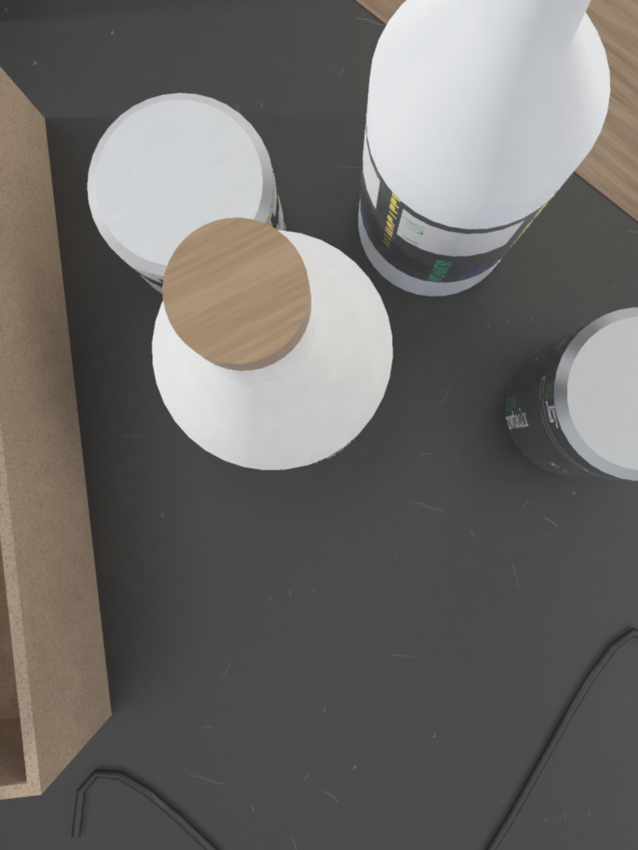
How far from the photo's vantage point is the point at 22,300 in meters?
0.440

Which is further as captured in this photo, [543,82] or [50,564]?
[50,564]

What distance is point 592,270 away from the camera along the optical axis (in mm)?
508

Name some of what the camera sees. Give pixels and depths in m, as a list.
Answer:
- can (177, 178): 0.403 m

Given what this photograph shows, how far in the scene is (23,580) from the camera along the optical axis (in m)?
0.396

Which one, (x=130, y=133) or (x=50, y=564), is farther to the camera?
(x=50, y=564)

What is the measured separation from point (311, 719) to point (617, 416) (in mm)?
223

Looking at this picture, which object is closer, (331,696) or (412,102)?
(412,102)

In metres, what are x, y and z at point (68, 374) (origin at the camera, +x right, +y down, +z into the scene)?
(-0.123, -0.025, 0.502)

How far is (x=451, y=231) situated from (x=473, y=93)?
0.085 meters

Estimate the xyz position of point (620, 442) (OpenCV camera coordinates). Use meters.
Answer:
(0.113, 0.006, 0.384)

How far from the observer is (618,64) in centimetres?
122.9

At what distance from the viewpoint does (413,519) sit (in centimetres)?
50.6

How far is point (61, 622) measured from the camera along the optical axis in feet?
1.444

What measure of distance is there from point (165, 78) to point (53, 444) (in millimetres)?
196

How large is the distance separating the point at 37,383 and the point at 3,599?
0.124m

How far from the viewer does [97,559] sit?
1.669 ft

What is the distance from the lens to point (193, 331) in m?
0.208
